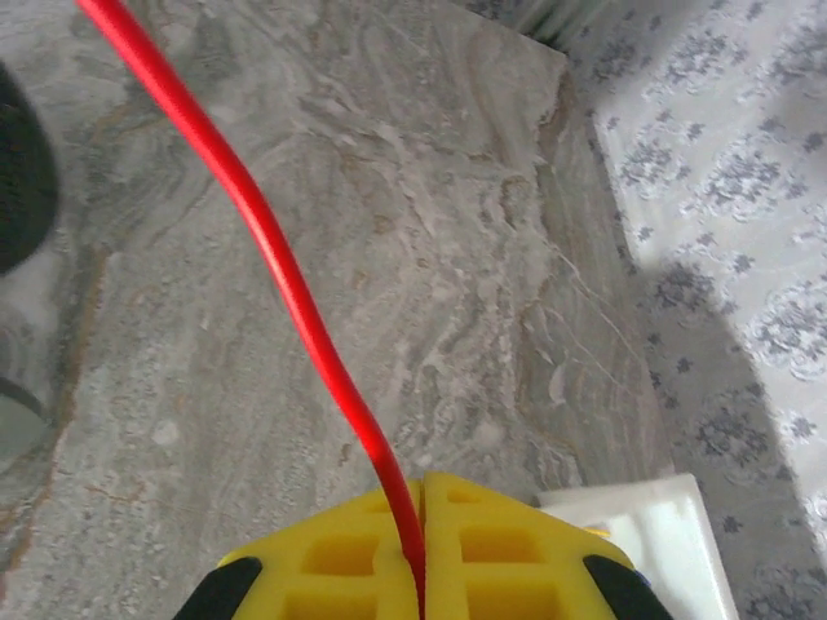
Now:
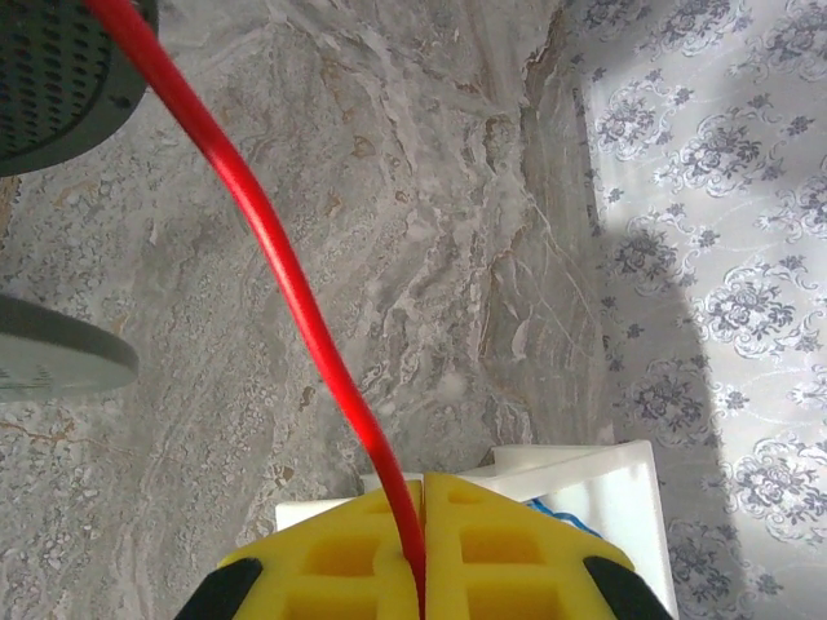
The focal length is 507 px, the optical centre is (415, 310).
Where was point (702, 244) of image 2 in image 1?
[738, 270]
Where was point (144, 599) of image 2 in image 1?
out of view
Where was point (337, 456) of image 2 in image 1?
hidden
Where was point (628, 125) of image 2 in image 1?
[647, 166]
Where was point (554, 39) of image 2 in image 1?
[564, 99]
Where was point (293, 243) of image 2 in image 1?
[325, 316]
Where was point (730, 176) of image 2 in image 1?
[754, 199]
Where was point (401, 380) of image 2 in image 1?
[436, 432]
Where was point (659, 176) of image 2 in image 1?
[684, 209]
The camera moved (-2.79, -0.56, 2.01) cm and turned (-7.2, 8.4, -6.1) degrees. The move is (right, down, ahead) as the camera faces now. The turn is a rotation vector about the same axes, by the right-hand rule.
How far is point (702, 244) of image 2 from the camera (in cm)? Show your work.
In image 1: (738, 270)
Lens distortion: small
With the camera's turn undone = (738, 270) rotated by (7.2, -8.4, 6.1) degrees = (651, 239)
Shift in x = 651 − 702 = -51 px
Pixels from centre = 651 − 415 = 236 px
Depth = (focal length × move right − pixels from centre × move ahead) / shift = (507 × (-2.79) − 236 × 2.01) / (-51) = (-1414.53 − 474.36) / (-51) = -1888.89 / (-51) = 37.0 cm
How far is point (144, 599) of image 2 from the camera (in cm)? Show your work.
In image 1: out of view, so can't triangulate
Depth ≈ 17.5 cm
